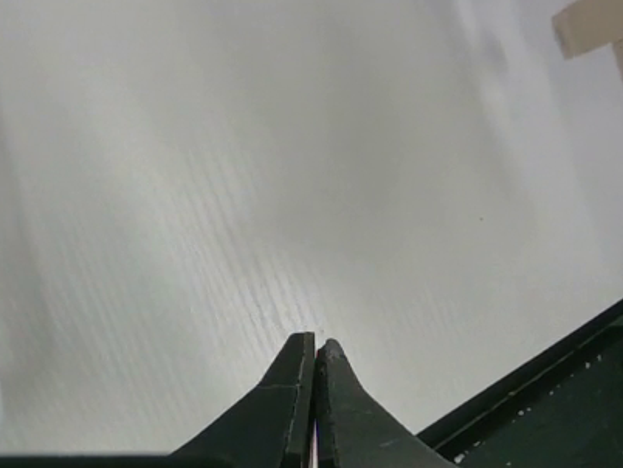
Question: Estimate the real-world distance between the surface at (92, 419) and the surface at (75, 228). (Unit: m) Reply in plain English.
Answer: From the surface at (92, 419) to the surface at (75, 228) it is 0.073 meters.

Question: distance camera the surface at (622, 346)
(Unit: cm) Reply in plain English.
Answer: The depth of the surface at (622, 346) is 35.1 centimeters.

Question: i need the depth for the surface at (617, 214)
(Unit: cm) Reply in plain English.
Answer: The distance between the lens and the surface at (617, 214) is 36.1 centimeters.

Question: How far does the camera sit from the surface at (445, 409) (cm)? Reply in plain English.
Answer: Measured from the camera, the surface at (445, 409) is 29.6 centimeters away.

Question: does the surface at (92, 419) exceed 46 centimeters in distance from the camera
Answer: No.

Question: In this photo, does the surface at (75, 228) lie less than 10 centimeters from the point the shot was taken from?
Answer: No.

